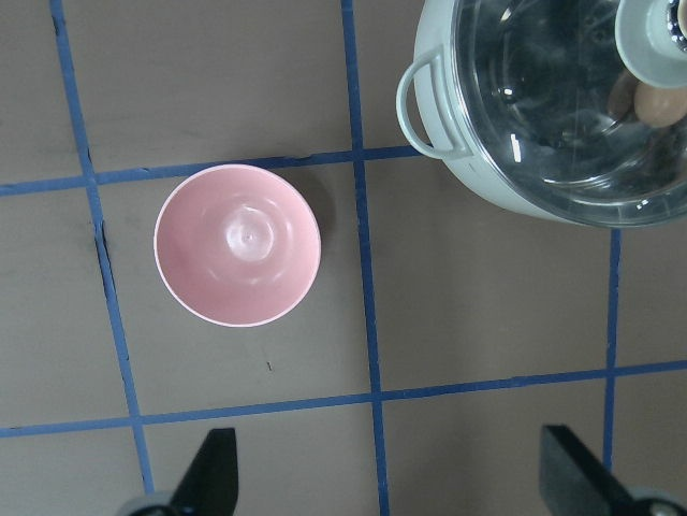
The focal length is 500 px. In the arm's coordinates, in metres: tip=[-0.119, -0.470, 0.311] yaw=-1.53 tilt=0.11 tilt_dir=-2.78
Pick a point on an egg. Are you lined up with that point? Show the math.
Egg: at (659, 108)
Where the gripper would land: (348, 253)
Error right in the picture ≈ 0.237 m
Error up in the picture ≈ 0.122 m
Picture right, in the arm's axes = (cos(yaw), sin(yaw)) = (cos(-1.53), sin(-1.53)) = (0.041, -0.999)
Picture up, in the arm's axes = (-sin(yaw), cos(yaw)) = (0.999, 0.041)
Move = error right × picture right + error up × picture up = 0.237 × (0.041, -0.999) + 0.122 × (0.999, 0.041) = (0.132, -0.232) m
New position = tip + move = (-0.119, -0.470) + (0.132, -0.232) = (0.013, -0.702) m
Distance to move = √(0.132² + (-0.232)²) = 0.267 m
Lined up (within 0.02 m)? 0.267 ≥ 0.02, so no
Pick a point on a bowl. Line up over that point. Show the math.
Bowl: at (237, 244)
Where the gripper would land: (348, 253)
Error right in the picture ≈ -0.100 m
Error up in the picture ≈ 0.012 m
Picture right, in the arm's axes = (cos(yaw), sin(yaw)) = (cos(-1.53), sin(-1.53)) = (0.041, -0.999)
Picture up, in the arm's axes = (-sin(yaw), cos(yaw)) = (0.999, 0.041)
Move = error right × picture right + error up × picture up = -0.100 × (0.041, -0.999) + 0.012 × (0.999, 0.041) = (0.008, 0.100) m
New position = tip + move = (-0.119, -0.470) + (0.008, 0.100) = (-0.111, -0.370) m
Distance to move = √(0.008² + 0.100²) = 0.100 m
Lined up before the move (within 0.02 m)? 0.100 ≥ 0.02, so no
